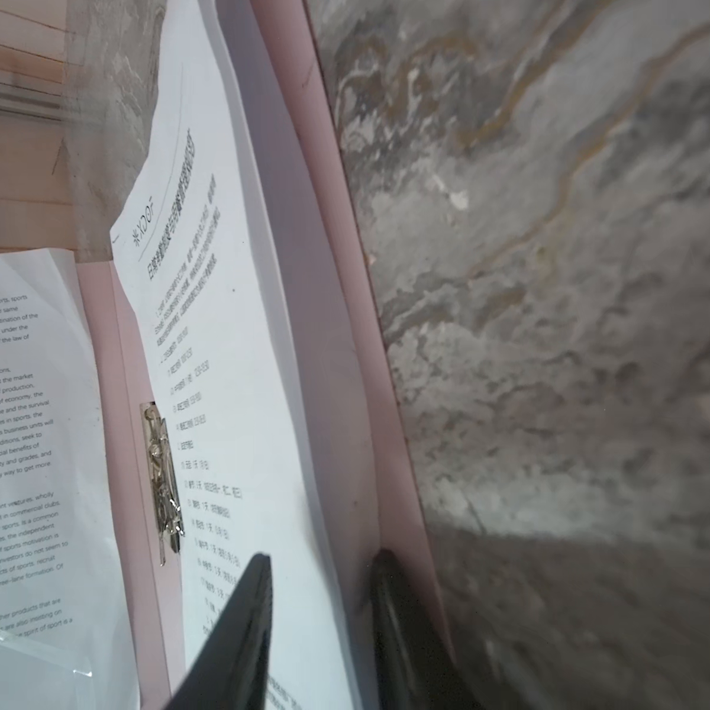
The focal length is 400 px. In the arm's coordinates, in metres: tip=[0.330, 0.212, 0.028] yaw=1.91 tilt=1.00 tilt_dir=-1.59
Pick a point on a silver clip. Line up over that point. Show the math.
Silver clip: at (162, 480)
Spot straight below the gripper: (323, 571)
Offset right in the picture: about -0.169 m
Offset up in the picture: about -0.047 m (measured in the arm's xy plane; from this camera angle, the point appears above the landing spot)
Picture right, in the arm's axes = (cos(yaw), sin(yaw)) = (cos(1.91), sin(1.91)) = (-0.333, 0.943)
Picture up, in the arm's axes = (-sin(yaw), cos(yaw)) = (-0.943, -0.333)
Move = offset right * picture right + offset up * picture up = -0.169 * (-0.333, 0.943) + (-0.047) * (-0.943, -0.333) = (0.101, -0.144) m
Target = tip + move = (0.330, 0.212) + (0.101, -0.144) = (0.431, 0.068) m
Length of the move = sqrt(0.101^2 + (-0.144)^2) = 0.176 m
Lined up before moving (within 0.02 m)? 0.176 >= 0.02, so no
